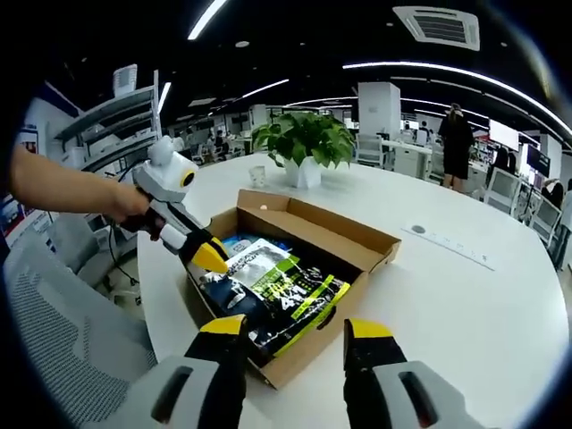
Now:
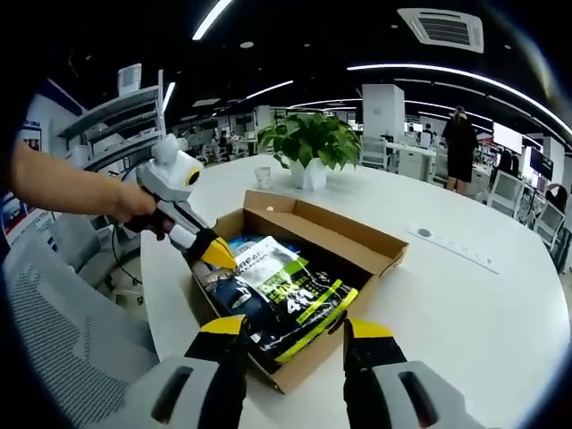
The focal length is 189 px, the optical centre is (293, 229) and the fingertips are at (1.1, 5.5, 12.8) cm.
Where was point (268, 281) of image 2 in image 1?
[262, 280]
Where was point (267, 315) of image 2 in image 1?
[262, 313]
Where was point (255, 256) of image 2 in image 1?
[247, 256]
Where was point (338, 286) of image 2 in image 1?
[330, 281]
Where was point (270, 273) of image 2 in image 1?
[262, 272]
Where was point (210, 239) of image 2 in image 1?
[201, 242]
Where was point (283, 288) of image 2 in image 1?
[276, 286]
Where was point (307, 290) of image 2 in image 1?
[300, 286]
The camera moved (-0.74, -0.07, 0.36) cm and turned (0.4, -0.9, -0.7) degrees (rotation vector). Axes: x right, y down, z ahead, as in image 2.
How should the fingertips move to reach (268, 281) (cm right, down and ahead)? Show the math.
In image 1: (262, 280)
Lens distortion: small
Corrected for the turn = (262, 280) rotated by (-0.4, 0.9, 0.7) degrees = (264, 281)
Parallax in x = 264 - 268 = -4 px, too small to triangulate
Depth ~ 22.3 cm
Right of the camera ~ -3.0 cm
Down from the camera ~ 6.3 cm
Offset = (right, down, depth) - fingertips = (-3.0, 6.3, 22.3) - (1.1, 5.5, 12.8) = (-4.1, 0.8, 9.5) cm
Is that point where the fingertips would close? no
